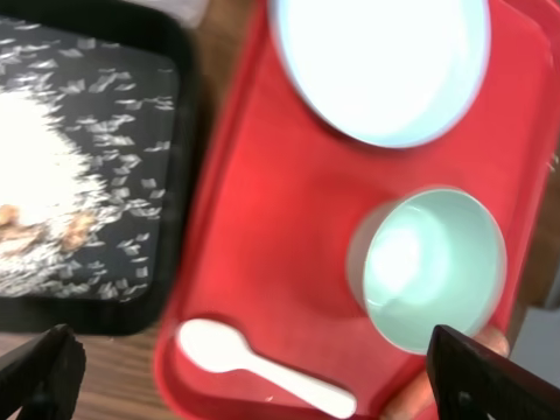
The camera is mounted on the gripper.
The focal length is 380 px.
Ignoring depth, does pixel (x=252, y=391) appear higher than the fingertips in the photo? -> No
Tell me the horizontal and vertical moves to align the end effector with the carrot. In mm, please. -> Right: 130 millimeters, down: 199 millimeters
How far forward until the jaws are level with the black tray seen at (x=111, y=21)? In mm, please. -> Approximately 175 millimeters
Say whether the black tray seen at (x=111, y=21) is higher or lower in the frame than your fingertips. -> Higher
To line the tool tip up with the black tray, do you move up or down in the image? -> Up
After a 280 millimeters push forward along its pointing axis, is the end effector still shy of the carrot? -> No
